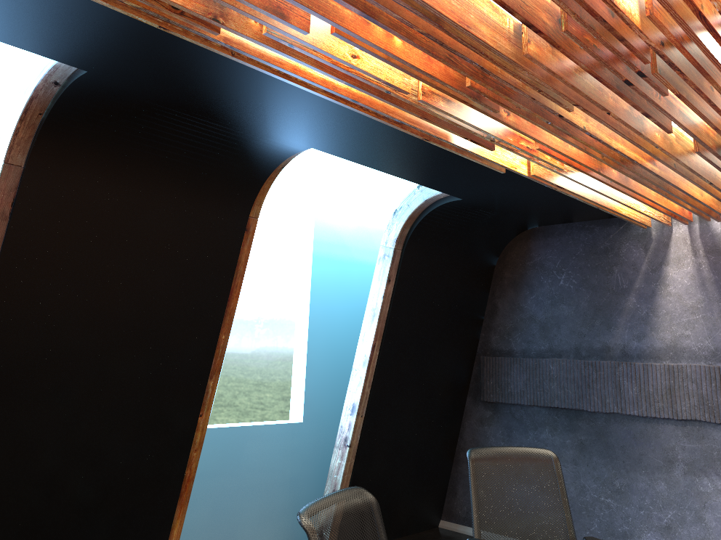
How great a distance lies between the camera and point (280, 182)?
6.41 metres

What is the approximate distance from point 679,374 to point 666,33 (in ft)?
13.4

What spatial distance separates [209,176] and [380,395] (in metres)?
2.79

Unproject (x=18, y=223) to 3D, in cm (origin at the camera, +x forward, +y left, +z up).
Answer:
(353, 190, 26)

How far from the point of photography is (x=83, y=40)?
275cm

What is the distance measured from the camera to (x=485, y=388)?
22.6ft

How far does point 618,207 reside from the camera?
521 cm

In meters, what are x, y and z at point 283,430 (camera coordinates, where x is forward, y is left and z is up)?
(6.29, 0.72, -1.49)

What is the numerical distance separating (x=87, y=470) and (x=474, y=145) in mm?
3128

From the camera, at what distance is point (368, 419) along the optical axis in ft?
19.6

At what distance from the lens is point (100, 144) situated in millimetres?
3663

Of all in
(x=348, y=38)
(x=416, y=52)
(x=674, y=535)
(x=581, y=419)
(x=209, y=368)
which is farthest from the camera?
(x=581, y=419)

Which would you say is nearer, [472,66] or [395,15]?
[395,15]

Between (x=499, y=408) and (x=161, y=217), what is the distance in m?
4.17

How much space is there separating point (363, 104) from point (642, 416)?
13.8ft

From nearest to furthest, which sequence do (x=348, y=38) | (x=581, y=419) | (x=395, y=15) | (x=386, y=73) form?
(x=395, y=15)
(x=348, y=38)
(x=386, y=73)
(x=581, y=419)

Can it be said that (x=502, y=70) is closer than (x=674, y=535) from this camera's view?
Yes

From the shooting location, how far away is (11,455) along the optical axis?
3822mm

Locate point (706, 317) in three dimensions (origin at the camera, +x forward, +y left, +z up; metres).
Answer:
(5.52, -2.92, -0.39)

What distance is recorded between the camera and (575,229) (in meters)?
6.38

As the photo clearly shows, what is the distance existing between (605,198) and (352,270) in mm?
2950

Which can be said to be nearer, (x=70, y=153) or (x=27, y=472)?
(x=70, y=153)

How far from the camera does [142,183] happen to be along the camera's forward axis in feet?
13.0
